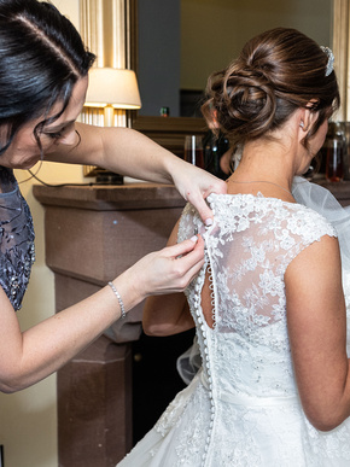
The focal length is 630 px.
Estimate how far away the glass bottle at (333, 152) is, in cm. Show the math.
Opposite edges: (334, 122), (334, 182)
True size ~ 23.8 cm
Size in the image = 182 - 122 = 60 px
Depth = focal length * true size / size in the image = 630 * 23.8 / 60 = 249.9 cm
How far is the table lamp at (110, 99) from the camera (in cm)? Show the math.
Opposite edges: (123, 68), (106, 183)
True size ~ 37.0 cm
Size in the image = sqrt((123 - 106)**2 + (183 - 68)**2) = 116 px
Depth = focal length * true size / size in the image = 630 * 37.0 / 116 = 200.9 cm
